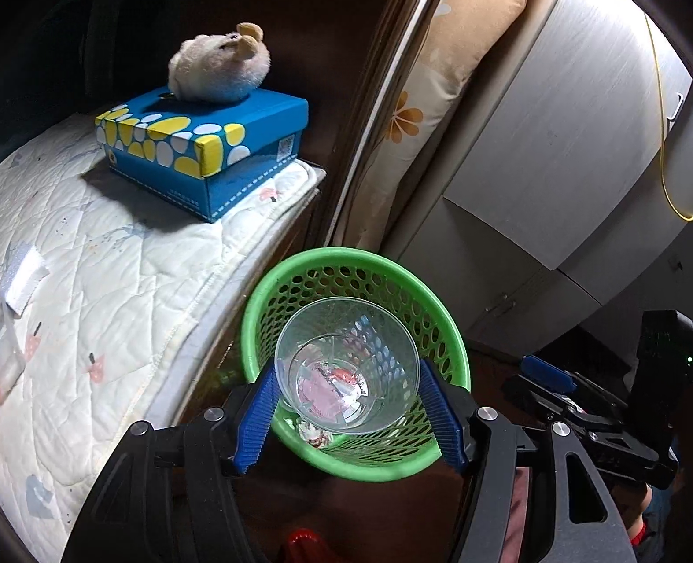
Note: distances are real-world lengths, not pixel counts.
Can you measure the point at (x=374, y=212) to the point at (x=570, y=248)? I get 54.5 centimetres.
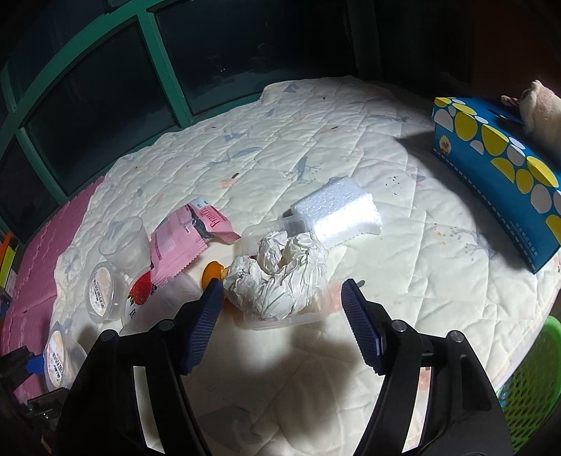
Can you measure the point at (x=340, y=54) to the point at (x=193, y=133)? I get 52.8 centimetres.
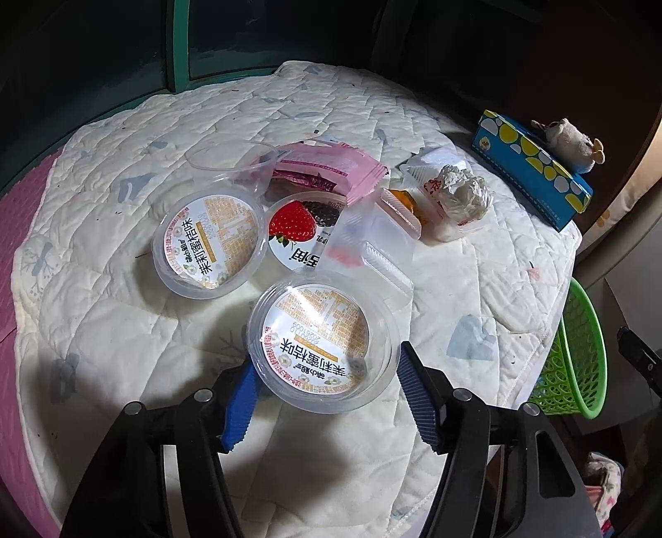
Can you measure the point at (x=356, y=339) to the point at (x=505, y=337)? I get 13.4 centimetres.
